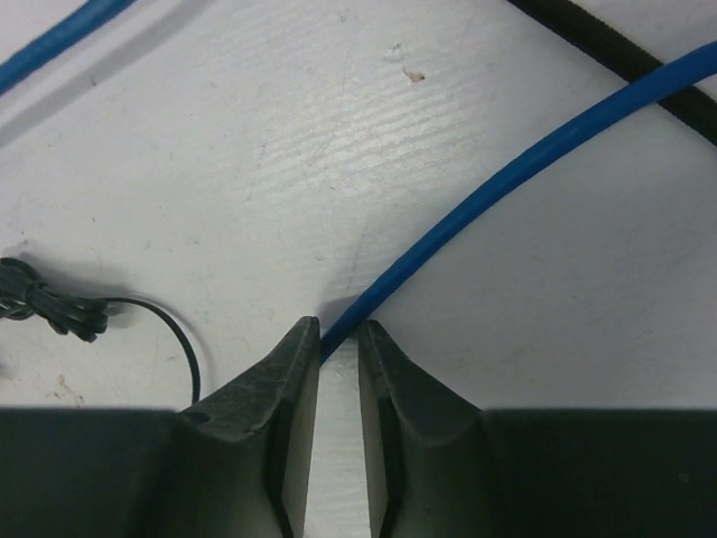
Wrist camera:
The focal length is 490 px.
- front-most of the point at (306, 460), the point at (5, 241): The point at (306, 460)
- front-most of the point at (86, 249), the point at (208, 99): The point at (208, 99)
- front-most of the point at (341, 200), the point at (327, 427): The point at (341, 200)
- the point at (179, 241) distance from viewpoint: 16.2 cm
